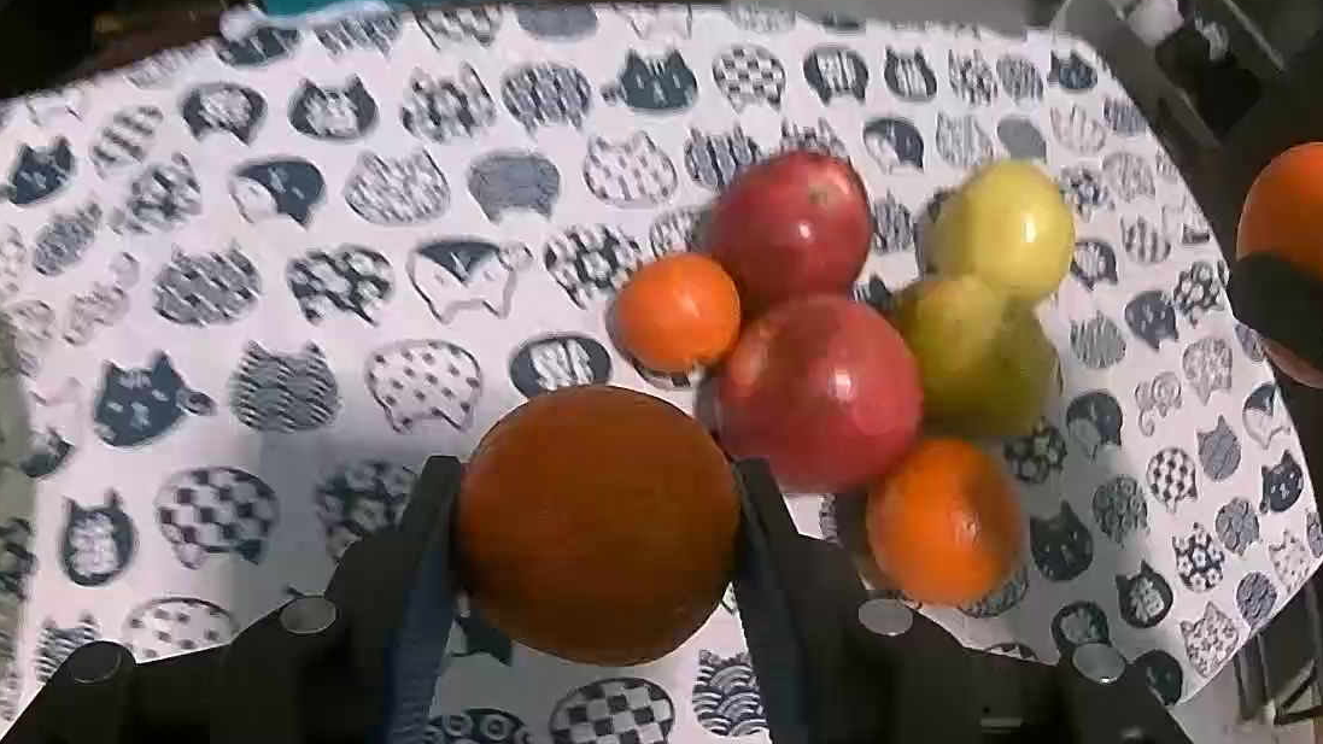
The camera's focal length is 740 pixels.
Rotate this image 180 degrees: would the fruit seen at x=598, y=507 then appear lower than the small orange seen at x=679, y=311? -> No
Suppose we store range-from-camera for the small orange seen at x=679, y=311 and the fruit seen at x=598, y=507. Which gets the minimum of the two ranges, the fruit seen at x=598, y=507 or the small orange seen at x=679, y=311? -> The fruit
